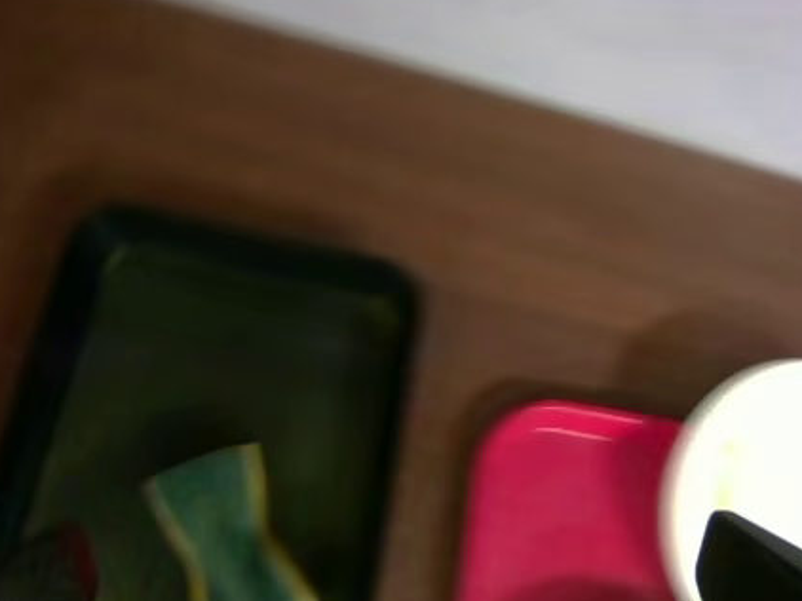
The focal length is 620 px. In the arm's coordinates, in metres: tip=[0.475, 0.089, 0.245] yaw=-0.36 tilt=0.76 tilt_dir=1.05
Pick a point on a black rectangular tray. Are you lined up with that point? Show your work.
Black rectangular tray: pixel (223, 339)
Spot straight below the gripper: (326, 525)
Error right in the picture ≈ -0.063 m
Error up in the picture ≈ 0.100 m
Picture right, in the arm's axes = (cos(yaw), sin(yaw)) = (cos(-0.36), sin(-0.36)) = (0.936, -0.352)
Picture up, in the arm's axes = (-sin(yaw), cos(yaw)) = (0.352, 0.936)
Move = error right × picture right + error up × picture up = -0.063 × (0.936, -0.352) + 0.100 × (0.352, 0.936) = (-0.024, 0.116) m
Target = tip + move = (0.475, 0.089) + (-0.024, 0.116) = (0.451, 0.205) m
Distance to move = √((-0.024)² + 0.116²) = 0.118 m
Lined up (within 0.02 m)? 0.118 ≥ 0.02, so no
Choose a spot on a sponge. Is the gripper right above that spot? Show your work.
Sponge: pixel (253, 598)
Spot straight below the gripper: (326, 525)
Error right in the picture ≈ -0.035 m
Error up in the picture ≈ -0.035 m
Picture right, in the arm's axes = (cos(yaw), sin(yaw)) = (cos(-0.36), sin(-0.36)) = (0.936, -0.352)
Picture up, in the arm's axes = (-sin(yaw), cos(yaw)) = (0.352, 0.936)
Move = error right × picture right + error up × picture up = -0.035 × (0.936, -0.352) + (-0.035) × (0.352, 0.936) = (-0.045, -0.020) m
Target = tip + move = (0.475, 0.089) + (-0.045, -0.020) = (0.430, 0.069) m
Distance to move = √((-0.045)² + (-0.020)²) = 0.049 m
Lined up (within 0.02 m)? 0.049 ≥ 0.02, so no
